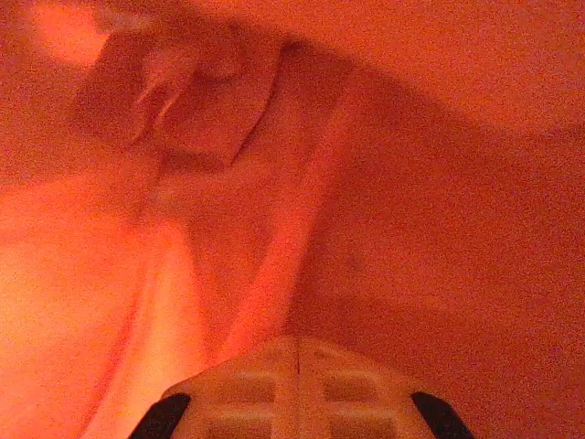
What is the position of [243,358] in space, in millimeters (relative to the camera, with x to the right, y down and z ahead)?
(-11, 29, 78)

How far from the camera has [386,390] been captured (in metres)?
0.07

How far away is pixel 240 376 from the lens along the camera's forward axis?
7.1 cm

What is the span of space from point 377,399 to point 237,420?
2.6 centimetres

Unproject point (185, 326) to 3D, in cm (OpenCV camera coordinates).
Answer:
(-3.4, 3.2, 11.2)

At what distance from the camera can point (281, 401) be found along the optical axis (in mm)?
62

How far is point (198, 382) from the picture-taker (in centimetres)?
6.7

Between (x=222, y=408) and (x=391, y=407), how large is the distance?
0.093 ft

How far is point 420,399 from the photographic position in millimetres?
61

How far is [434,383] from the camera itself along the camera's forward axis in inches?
3.84

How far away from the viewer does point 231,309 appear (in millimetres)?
114

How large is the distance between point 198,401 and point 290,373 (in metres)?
0.02

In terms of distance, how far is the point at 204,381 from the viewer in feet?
0.22

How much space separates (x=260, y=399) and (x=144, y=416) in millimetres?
23

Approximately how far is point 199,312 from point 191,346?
10mm

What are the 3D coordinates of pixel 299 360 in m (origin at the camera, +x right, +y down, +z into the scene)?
(0.001, 0.029, 0.076)

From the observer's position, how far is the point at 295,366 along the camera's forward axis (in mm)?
74
